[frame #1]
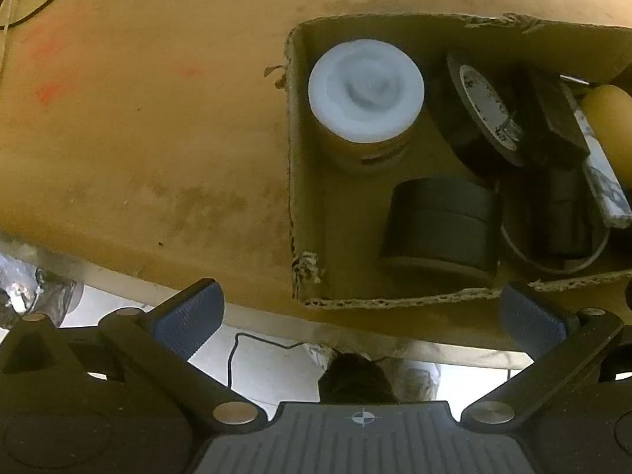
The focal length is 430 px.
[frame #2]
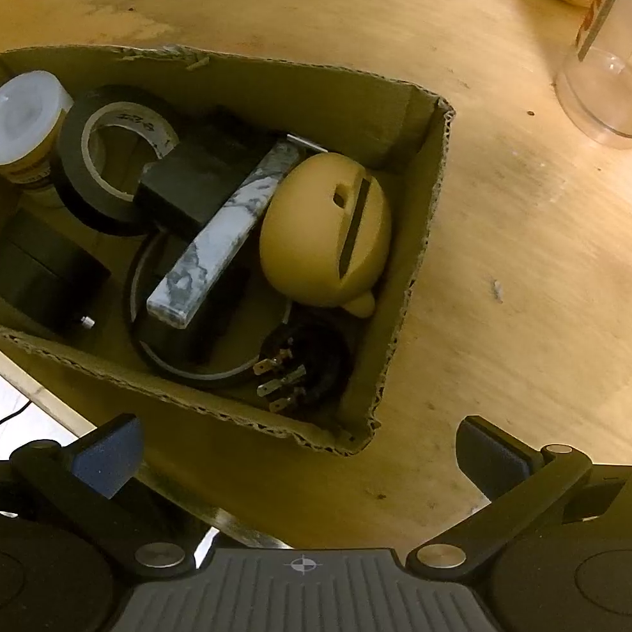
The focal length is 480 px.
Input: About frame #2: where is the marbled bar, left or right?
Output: left
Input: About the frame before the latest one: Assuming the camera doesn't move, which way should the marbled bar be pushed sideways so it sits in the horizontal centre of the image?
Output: left
